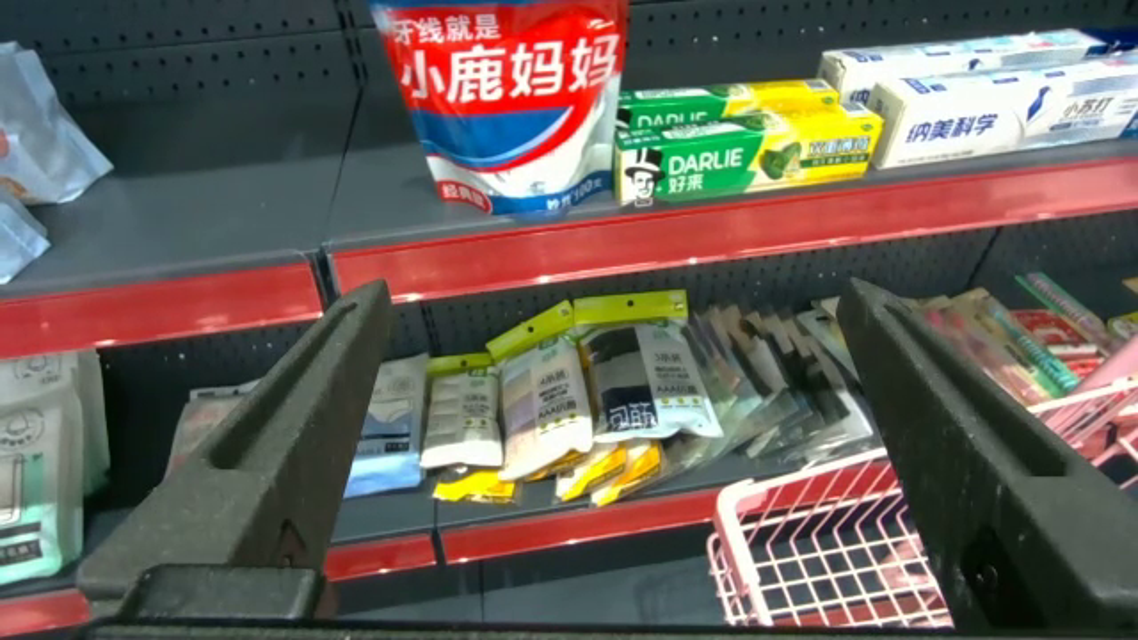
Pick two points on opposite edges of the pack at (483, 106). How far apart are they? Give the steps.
True span ≈ 13.1 cm
Edges: (409, 106), (616, 106)
Span in pixels = 616 - 409 = 207 px
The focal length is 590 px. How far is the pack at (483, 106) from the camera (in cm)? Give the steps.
Distance = focal length · true span / span in pixels = 590 · 13.1 / 207 = 37.3 cm
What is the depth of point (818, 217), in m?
0.43
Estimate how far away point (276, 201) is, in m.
0.45
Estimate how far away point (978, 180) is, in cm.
43.5
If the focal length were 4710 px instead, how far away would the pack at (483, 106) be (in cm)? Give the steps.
Distance = focal length · true span / span in pixels = 4710 · 13.1 / 207 = 298.1 cm
